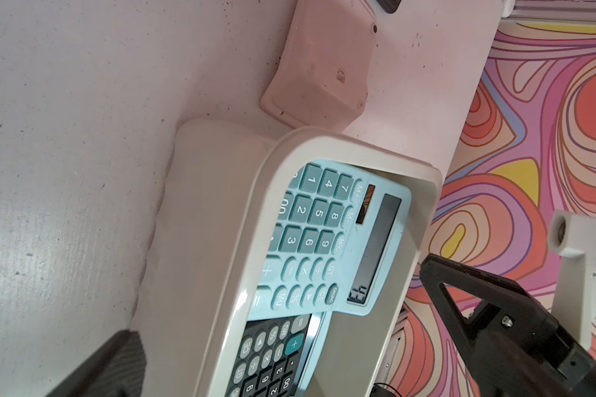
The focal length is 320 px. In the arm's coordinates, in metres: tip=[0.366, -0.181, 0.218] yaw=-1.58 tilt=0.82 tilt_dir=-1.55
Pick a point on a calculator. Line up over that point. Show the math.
Calculator: pixel (344, 208)
Going straight down, the gripper lands at: (110, 158)
Error right in the picture: about 0.123 m
Error up in the picture: about -0.050 m
Picture right, in the arm's axes = (cos(yaw), sin(yaw)) = (cos(-1.58), sin(-1.58)) = (-0.009, -1.000)
Picture up, in the arm's axes = (-sin(yaw), cos(yaw)) = (1.000, -0.009)
Move = error right * picture right + error up * picture up = 0.123 * (-0.009, -1.000) + (-0.050) * (1.000, -0.009) = (-0.051, -0.123) m
New position = tip + move = (0.366, -0.181) + (-0.051, -0.123) = (0.315, -0.304) m
Length of the move = sqrt((-0.051)^2 + (-0.123)^2) = 0.133 m
Lined up to begin with (within 0.02 m)? 0.133 >= 0.02, so no
